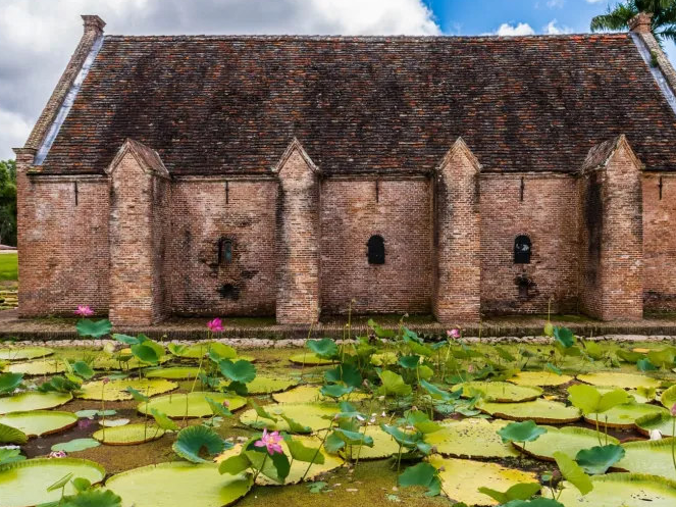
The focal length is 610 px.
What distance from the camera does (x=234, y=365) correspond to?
7571 mm

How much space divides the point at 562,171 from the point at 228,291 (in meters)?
9.24

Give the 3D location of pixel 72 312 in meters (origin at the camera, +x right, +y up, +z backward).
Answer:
(-6.83, -1.53, -15.97)

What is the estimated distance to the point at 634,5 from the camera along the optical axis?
90.0 feet

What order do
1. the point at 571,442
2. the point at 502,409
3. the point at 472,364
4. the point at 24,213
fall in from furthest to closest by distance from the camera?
1. the point at 24,213
2. the point at 472,364
3. the point at 502,409
4. the point at 571,442

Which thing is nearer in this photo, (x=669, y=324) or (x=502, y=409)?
(x=502, y=409)

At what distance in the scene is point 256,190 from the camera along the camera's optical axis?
1582cm

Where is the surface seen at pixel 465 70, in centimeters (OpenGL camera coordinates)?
(380, 544, -1790)

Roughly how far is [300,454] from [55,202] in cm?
1327

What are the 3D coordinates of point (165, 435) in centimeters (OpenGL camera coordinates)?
(-190, -201, -679)

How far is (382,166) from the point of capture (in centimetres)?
1560

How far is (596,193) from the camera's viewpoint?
14545 mm

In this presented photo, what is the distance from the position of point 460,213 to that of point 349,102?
4.98m

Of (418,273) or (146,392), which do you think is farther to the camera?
(418,273)

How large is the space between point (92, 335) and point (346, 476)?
17.7 feet

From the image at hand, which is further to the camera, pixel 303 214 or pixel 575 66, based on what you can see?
pixel 575 66

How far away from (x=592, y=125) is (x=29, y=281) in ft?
50.7

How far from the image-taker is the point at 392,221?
15884 mm

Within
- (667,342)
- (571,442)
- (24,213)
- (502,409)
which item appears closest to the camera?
(571,442)

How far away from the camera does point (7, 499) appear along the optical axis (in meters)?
4.84

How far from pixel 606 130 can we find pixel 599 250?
369 centimetres

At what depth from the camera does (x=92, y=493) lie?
4.26 m

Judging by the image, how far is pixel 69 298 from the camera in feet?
52.7
